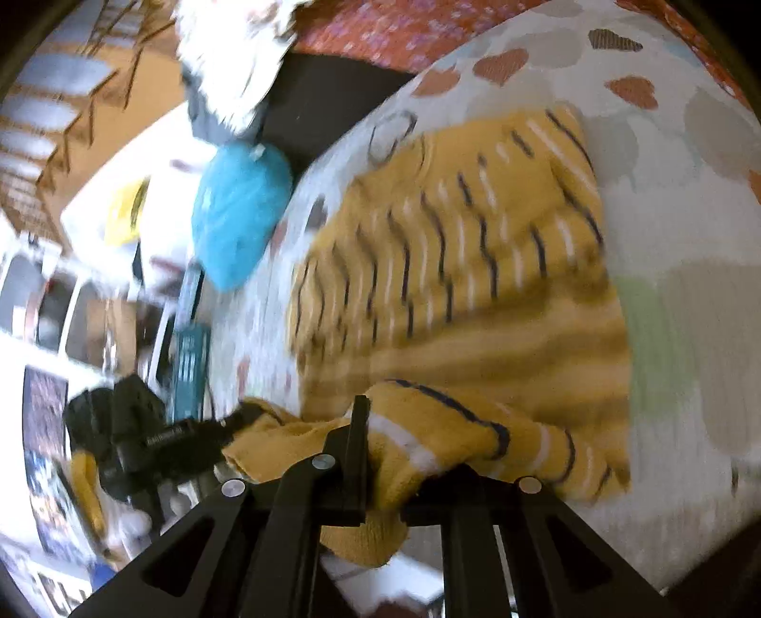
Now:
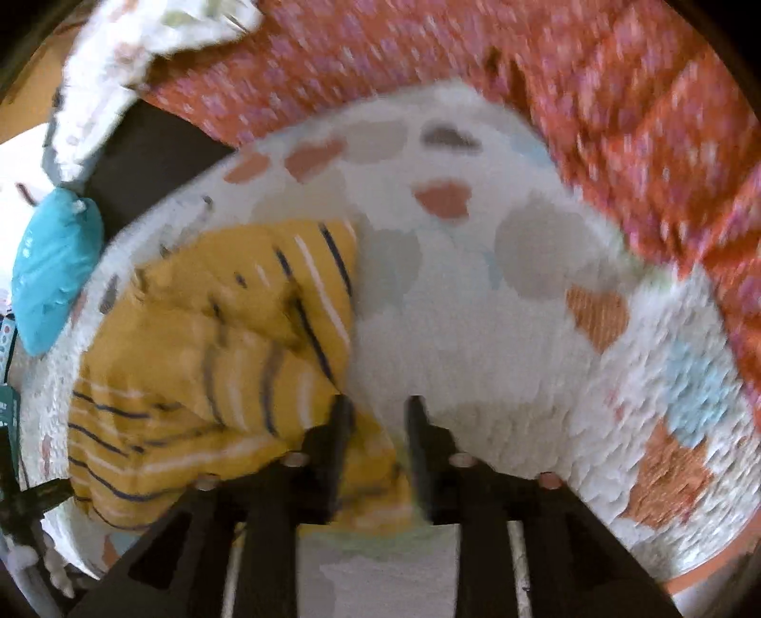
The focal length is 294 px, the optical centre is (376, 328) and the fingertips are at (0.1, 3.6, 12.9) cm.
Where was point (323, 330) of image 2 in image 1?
[581, 193]
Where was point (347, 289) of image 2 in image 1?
[588, 162]
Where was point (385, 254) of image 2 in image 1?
[604, 136]
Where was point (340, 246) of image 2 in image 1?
[571, 129]
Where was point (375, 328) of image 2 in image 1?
[617, 192]
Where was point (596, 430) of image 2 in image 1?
out of view
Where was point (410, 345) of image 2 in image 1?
[649, 206]
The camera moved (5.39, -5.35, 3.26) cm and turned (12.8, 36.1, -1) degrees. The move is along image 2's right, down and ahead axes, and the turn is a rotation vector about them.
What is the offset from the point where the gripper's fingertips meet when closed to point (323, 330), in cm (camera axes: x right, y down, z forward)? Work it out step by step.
In image 1: (581, 193)
Lens distortion: too large to triangulate
Depth ≈ 20.1 cm
Right of the camera = (x - centre x) * depth / focal length = (323 - 376) * 20.1 / 294 = -3.6 cm
Down from the camera = (y - centre y) * depth / focal length = (330 - 328) * 20.1 / 294 = 0.1 cm
Offset = (right, down, depth) - fingertips = (-3.6, 0.1, 20.1) - (0.1, 3.6, 12.9) = (-3.7, -3.5, 7.2) cm
Between the fingers? no
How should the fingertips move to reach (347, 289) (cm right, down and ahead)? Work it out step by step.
In image 1: (588, 162)
Lens distortion: too large to triangulate
Depth ≈ 21.3 cm
Right of the camera = (x - centre x) * depth / focal length = (347 - 376) * 21.3 / 294 = -2.1 cm
Down from the camera = (y - centre y) * depth / focal length = (289 - 328) * 21.3 / 294 = -2.8 cm
Offset = (right, down, depth) - fingertips = (-2.1, -2.8, 21.3) - (0.1, 3.6, 12.9) = (-2.2, -6.4, 8.4) cm
Between the fingers? no
